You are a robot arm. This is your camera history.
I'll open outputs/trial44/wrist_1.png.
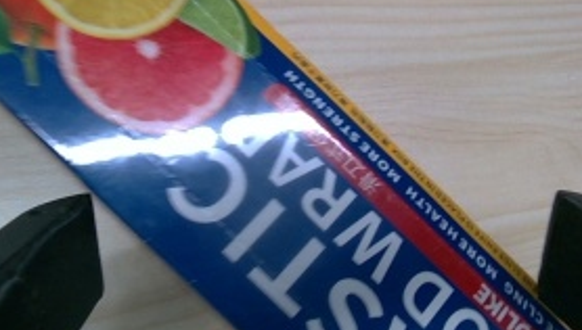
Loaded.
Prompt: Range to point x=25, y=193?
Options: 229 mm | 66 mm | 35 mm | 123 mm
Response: 123 mm

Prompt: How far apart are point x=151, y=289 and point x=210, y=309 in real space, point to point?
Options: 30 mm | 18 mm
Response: 18 mm

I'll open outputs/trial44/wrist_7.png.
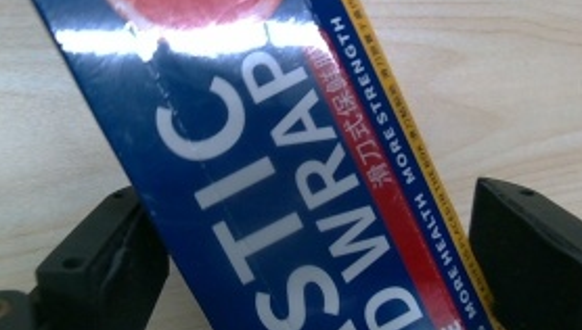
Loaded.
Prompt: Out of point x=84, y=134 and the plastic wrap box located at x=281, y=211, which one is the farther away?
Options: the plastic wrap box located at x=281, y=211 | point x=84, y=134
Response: point x=84, y=134

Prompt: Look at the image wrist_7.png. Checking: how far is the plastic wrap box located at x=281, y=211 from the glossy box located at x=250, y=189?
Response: 6 mm.

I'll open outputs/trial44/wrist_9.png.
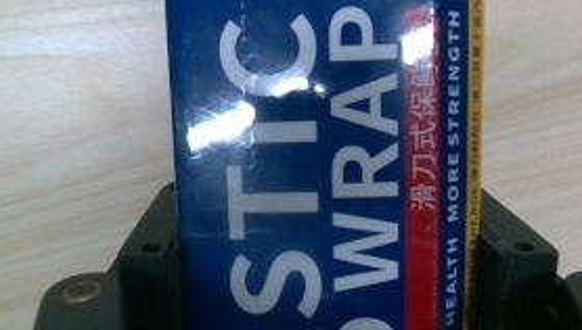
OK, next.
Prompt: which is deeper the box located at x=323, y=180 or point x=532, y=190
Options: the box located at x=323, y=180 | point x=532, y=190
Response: point x=532, y=190

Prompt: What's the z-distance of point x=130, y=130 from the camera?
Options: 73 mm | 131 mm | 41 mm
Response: 131 mm

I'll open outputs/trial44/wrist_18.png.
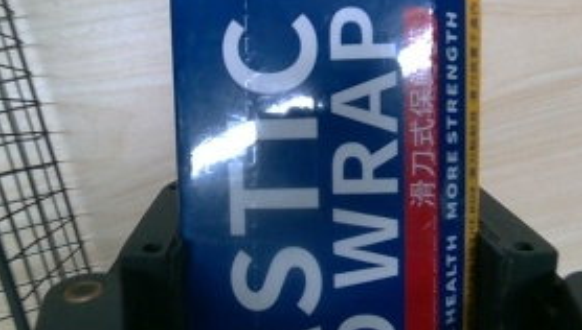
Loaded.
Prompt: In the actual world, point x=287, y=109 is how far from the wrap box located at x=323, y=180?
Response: 11 mm.

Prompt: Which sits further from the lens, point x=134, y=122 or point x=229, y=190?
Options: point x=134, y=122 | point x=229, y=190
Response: point x=134, y=122

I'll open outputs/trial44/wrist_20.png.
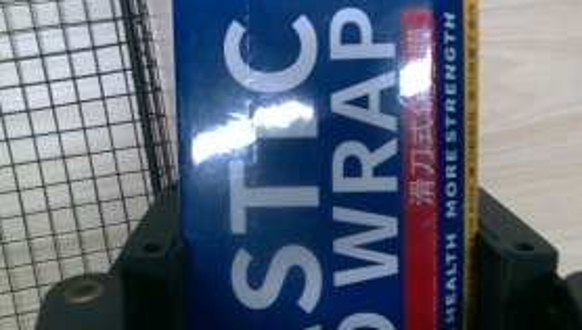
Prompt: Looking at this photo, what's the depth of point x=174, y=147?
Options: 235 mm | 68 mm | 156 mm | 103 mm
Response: 235 mm

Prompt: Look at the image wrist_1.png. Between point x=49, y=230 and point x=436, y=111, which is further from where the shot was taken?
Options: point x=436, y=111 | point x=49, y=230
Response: point x=436, y=111

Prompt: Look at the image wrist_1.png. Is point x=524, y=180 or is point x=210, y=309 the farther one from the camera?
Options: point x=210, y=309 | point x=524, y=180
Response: point x=524, y=180

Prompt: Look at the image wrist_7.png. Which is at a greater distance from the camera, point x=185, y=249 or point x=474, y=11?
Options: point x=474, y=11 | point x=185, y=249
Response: point x=474, y=11

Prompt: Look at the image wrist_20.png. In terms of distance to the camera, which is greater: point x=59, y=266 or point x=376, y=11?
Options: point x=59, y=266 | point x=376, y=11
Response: point x=59, y=266

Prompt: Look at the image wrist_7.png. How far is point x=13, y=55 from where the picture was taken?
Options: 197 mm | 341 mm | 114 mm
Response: 114 mm

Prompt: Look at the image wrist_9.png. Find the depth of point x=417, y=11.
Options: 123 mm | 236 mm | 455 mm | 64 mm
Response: 64 mm

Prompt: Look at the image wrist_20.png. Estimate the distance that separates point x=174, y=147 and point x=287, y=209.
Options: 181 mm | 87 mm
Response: 181 mm

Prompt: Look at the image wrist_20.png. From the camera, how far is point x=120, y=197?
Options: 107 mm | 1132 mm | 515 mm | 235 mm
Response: 235 mm

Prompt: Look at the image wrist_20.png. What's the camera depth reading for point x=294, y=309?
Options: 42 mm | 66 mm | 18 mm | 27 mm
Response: 66 mm

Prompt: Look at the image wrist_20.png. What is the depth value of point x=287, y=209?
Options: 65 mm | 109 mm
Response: 65 mm

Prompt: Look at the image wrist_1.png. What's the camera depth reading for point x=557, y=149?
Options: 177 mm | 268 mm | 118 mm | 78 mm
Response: 177 mm

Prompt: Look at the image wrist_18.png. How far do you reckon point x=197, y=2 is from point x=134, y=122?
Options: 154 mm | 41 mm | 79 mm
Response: 154 mm

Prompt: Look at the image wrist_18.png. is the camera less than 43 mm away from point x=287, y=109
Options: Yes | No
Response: No

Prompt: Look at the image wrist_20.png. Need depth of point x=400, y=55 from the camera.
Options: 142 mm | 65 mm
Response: 65 mm

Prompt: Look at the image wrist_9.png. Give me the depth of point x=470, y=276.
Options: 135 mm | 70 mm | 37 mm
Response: 70 mm

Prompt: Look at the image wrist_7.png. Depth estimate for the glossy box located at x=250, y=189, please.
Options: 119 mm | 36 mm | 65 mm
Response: 65 mm

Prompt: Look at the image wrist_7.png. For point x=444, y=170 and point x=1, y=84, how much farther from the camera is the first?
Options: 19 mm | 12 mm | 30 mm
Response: 30 mm

